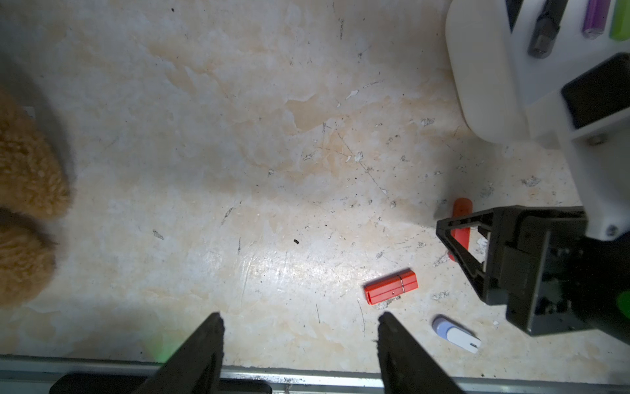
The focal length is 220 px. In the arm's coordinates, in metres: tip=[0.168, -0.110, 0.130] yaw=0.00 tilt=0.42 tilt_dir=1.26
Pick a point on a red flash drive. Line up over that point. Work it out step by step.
Red flash drive: at (401, 282)
Going straight down, the gripper lands at: (293, 242)
Gap right in the picture: about 0.111 m
Gap up in the picture: about -0.043 m
Picture right, in the arm's axes = (cos(yaw), sin(yaw)) = (cos(0.00), sin(0.00)) = (1.000, 0.000)
Picture up, in the arm's axes = (-sin(yaw), cos(yaw)) = (0.000, 1.000)
Move = gap right * picture right + gap up * picture up = 0.111 * (1.000, 0.000) + (-0.043) * (0.000, 1.000) = (0.111, -0.043) m
New position = tip + move = (0.168, -0.110) + (0.111, -0.043) = (0.279, -0.153) m
Length of the move = sqrt(0.111^2 + (-0.043)^2) = 0.119 m
Lined up before moving (within 0.02 m)? 0.119 >= 0.02, so no
